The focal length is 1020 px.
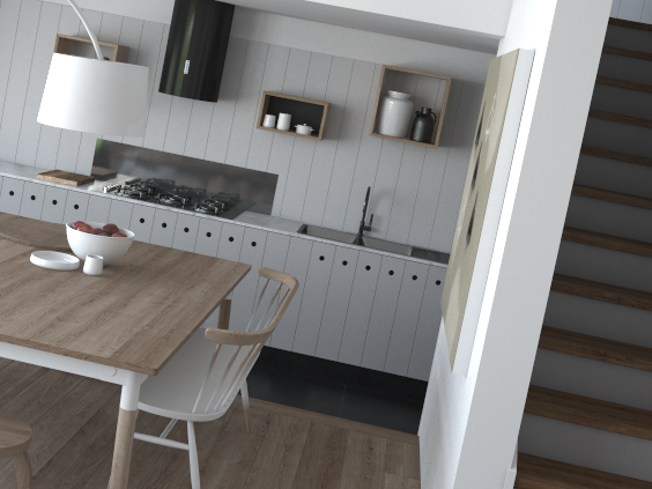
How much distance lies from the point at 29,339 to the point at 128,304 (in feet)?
2.38

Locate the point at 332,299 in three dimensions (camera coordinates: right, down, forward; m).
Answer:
(0.04, 0.36, 6.72)

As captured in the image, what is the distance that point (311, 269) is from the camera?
264 inches

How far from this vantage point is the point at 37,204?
6.79 meters

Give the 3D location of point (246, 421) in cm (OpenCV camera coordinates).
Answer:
(-39, 87, 510)

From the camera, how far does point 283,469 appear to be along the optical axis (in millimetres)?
4751

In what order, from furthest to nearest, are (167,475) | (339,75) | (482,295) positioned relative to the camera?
(339,75)
(167,475)
(482,295)

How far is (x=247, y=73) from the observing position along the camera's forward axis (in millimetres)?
7119

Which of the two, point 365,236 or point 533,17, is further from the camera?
point 365,236

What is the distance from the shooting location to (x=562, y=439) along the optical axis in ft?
12.7

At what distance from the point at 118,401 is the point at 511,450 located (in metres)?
2.30

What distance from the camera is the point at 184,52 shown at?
22.0ft

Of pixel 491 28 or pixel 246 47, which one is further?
pixel 246 47

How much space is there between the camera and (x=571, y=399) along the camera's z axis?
403 cm

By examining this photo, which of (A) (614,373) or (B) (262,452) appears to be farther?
(B) (262,452)

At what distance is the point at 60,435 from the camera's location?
4603 millimetres

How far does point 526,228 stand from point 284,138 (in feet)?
12.7

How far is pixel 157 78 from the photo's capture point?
282 inches

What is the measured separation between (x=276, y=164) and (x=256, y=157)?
0.51ft

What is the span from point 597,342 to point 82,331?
6.71ft

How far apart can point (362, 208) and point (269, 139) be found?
0.82 metres

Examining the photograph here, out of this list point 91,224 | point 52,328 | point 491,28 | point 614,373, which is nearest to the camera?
point 52,328

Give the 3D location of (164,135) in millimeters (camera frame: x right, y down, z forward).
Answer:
(-1155, -776, 7230)
